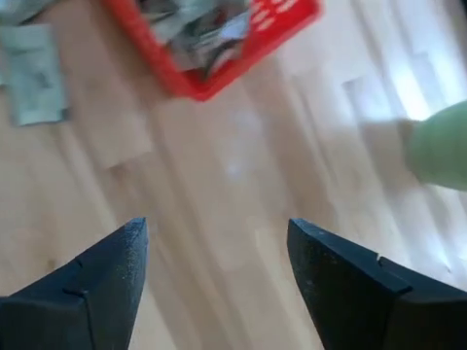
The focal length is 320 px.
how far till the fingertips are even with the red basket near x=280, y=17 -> That'd be 15.4 cm.
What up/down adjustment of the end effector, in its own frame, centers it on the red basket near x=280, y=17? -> Move the gripper 8.3 cm up.
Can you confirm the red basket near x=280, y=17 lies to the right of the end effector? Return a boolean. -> True
